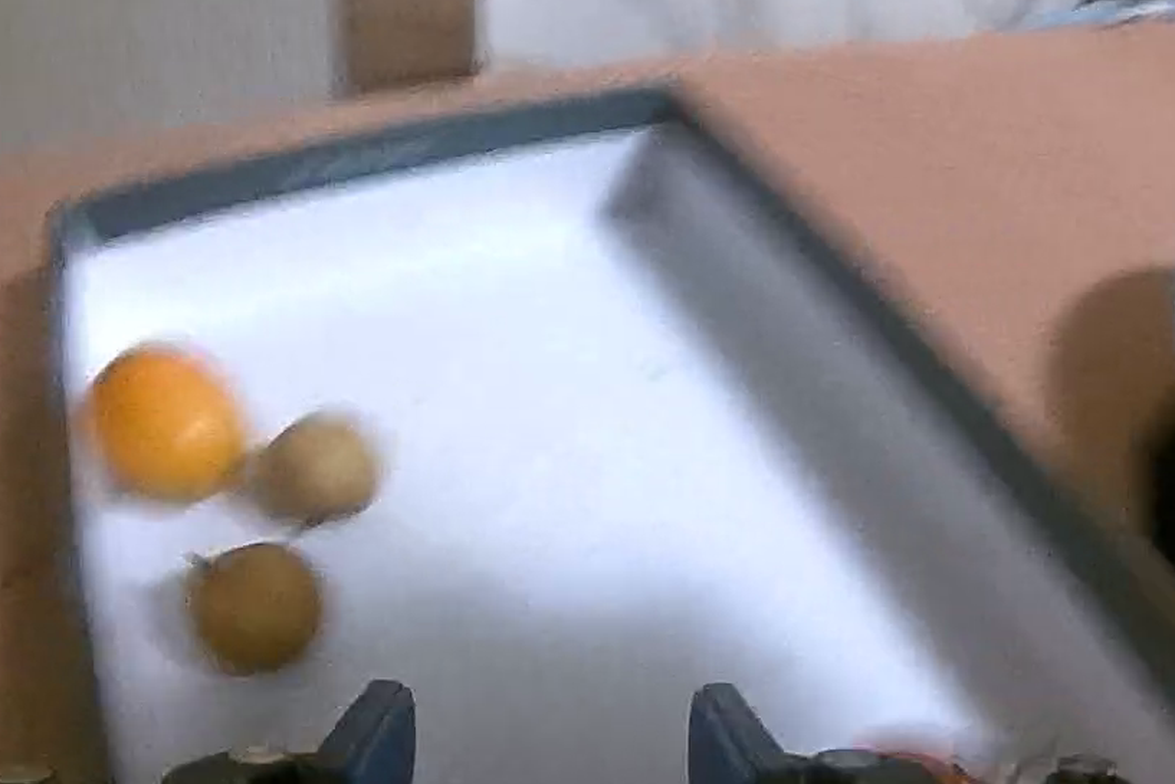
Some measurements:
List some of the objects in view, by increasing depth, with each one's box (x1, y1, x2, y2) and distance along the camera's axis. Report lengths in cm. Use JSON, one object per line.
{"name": "brown round fruit", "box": [186, 542, 324, 676], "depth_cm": 18.6}
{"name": "orange fruit", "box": [86, 345, 247, 503], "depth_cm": 20.9}
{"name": "brown round fruit", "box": [249, 411, 380, 525], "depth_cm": 21.8}

